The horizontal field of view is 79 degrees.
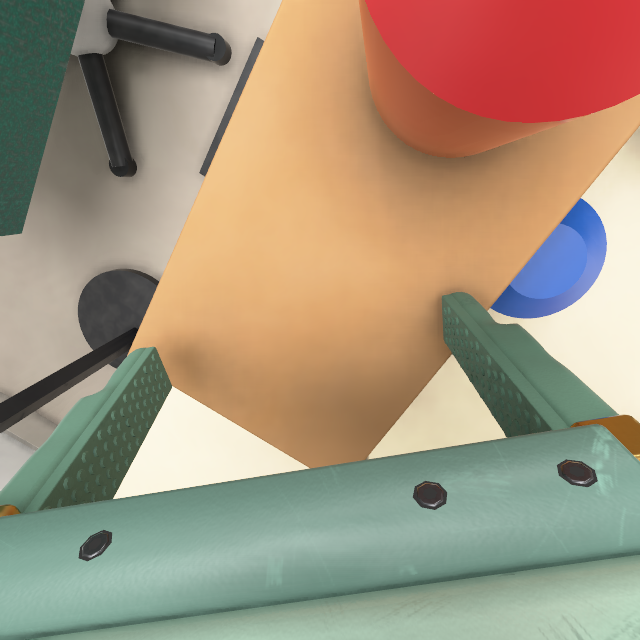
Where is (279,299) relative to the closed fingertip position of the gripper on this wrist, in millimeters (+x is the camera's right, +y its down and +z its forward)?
(-9, -17, 8)

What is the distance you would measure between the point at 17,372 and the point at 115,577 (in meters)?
1.779

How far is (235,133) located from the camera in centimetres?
14.2

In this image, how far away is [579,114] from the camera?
6.0 cm

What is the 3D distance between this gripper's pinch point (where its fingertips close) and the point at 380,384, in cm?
4.0

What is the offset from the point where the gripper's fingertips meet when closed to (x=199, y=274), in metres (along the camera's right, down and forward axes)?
(-0.043, -0.028, 0.009)

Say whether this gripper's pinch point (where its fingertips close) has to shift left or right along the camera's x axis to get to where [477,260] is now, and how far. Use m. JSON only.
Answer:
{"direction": "right", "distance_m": 0.066}

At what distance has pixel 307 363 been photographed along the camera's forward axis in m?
0.167

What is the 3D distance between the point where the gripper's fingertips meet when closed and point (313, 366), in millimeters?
19

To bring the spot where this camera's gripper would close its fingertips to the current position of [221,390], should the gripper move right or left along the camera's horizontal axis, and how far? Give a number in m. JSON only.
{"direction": "left", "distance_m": 0.038}

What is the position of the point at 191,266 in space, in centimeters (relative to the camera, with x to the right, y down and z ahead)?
(-5.3, -2.2, 16.1)

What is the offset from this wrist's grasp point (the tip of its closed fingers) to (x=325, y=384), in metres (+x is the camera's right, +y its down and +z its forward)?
(0.010, 0.019, 0.017)

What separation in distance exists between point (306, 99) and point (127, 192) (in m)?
1.211

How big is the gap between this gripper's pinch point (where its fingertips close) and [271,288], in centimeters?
2.6

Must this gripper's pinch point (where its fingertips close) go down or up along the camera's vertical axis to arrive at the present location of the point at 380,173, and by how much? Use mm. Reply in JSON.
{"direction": "up", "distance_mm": 61}

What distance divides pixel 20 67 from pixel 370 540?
75.8 centimetres

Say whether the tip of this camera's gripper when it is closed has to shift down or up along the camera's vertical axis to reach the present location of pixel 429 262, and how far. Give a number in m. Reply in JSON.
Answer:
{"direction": "up", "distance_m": 0.031}

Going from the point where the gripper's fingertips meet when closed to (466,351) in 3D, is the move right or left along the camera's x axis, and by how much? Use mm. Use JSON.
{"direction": "right", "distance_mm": 55}

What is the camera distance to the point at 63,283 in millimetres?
1292

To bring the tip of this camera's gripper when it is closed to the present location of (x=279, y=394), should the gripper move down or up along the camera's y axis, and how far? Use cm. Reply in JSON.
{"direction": "down", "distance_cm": 2.4}
